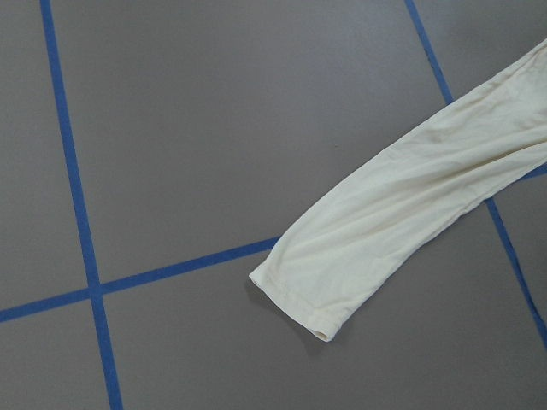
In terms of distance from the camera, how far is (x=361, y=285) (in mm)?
380

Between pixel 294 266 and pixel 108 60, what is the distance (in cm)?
28.5

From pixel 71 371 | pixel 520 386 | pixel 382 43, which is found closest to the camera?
pixel 71 371

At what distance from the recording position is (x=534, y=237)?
1.359 feet

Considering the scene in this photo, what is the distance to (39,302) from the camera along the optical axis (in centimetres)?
35.0

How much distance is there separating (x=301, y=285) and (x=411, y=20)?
0.332 meters

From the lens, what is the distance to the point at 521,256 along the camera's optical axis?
0.408 metres

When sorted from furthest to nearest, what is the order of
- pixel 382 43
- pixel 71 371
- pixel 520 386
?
pixel 382 43 → pixel 520 386 → pixel 71 371

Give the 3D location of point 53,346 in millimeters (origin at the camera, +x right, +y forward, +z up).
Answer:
(-191, 343, -121)

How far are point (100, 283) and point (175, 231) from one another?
0.080 metres

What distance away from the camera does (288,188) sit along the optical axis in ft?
1.309

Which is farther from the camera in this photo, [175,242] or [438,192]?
[438,192]

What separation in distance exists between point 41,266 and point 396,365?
1.104 feet

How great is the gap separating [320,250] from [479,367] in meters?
0.186

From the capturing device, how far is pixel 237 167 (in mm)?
398

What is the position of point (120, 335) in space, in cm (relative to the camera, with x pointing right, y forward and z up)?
(-13.6, 35.1, -11.3)

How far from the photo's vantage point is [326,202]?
0.397 metres

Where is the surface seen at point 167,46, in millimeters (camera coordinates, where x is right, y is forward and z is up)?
(-112, 421, 170)

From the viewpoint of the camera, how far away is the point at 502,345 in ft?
1.261

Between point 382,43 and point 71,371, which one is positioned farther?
point 382,43

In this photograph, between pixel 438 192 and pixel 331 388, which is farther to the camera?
pixel 438 192

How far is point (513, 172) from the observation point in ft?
1.404

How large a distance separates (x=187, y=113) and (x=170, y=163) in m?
0.057
